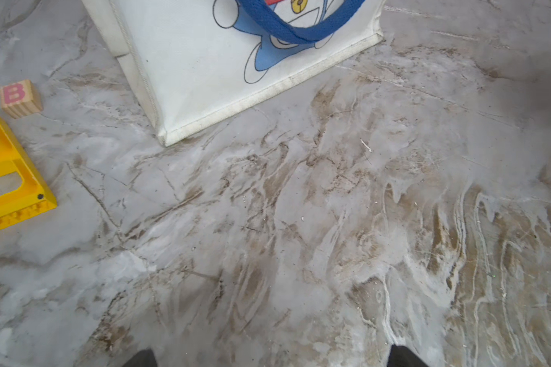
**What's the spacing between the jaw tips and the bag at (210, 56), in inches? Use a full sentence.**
The bag sits 9.3 inches from the gripper's fingertips.

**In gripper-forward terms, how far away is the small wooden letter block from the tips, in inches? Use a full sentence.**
Moving straight along its axis, the tool tip reaches the level of the small wooden letter block after 8.8 inches.

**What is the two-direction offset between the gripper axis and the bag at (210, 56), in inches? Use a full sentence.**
The in-plane displacement from the gripper axis to the bag at (210, 56) amounts to 2.3 inches left and 4.0 inches up.

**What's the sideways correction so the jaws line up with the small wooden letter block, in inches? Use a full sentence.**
Relative to the jaws, the side-to-side position of the small wooden letter block is 10.2 inches left.

